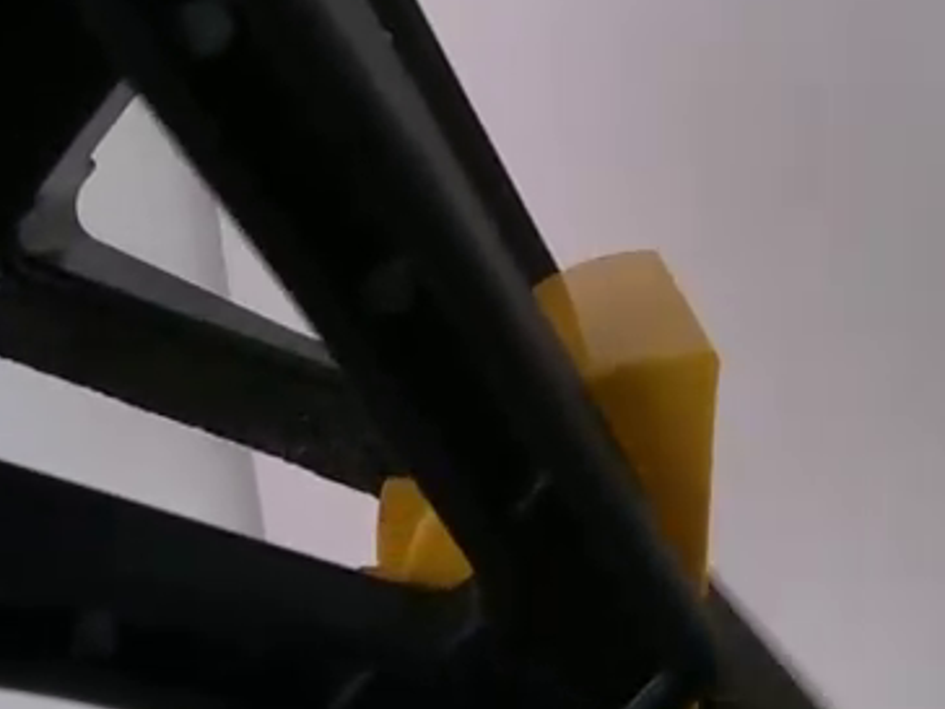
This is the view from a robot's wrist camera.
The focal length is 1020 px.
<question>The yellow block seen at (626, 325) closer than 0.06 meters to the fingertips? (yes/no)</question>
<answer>Yes</answer>
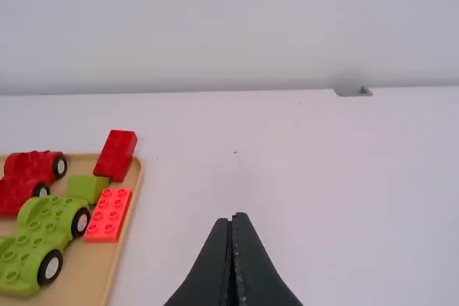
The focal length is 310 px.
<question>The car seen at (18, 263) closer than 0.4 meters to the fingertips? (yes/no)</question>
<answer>Yes</answer>
